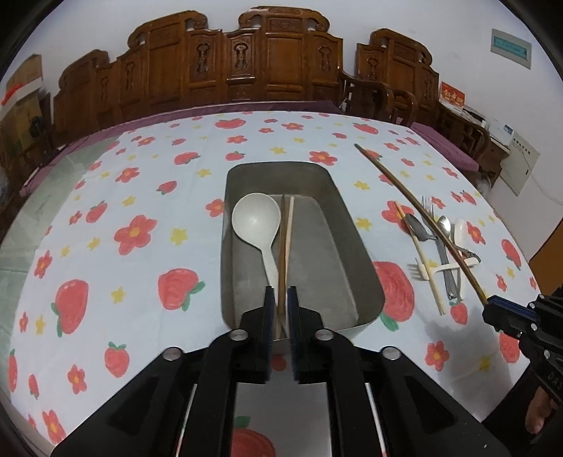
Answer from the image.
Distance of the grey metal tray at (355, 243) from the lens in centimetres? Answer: 19.6
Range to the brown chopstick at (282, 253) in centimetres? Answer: 22.9
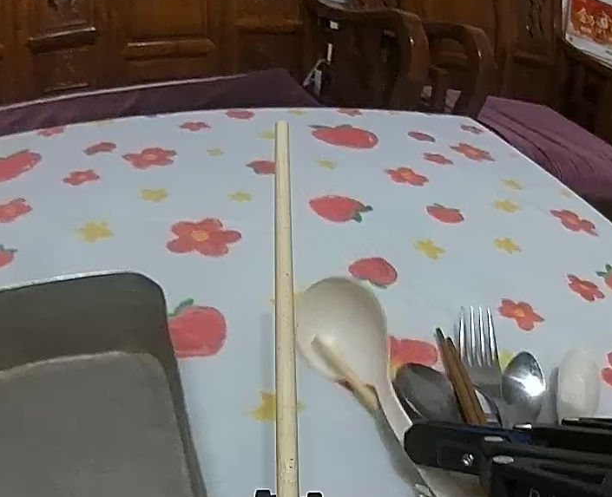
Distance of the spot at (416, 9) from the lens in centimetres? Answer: 134.7
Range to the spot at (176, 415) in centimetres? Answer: 25.2
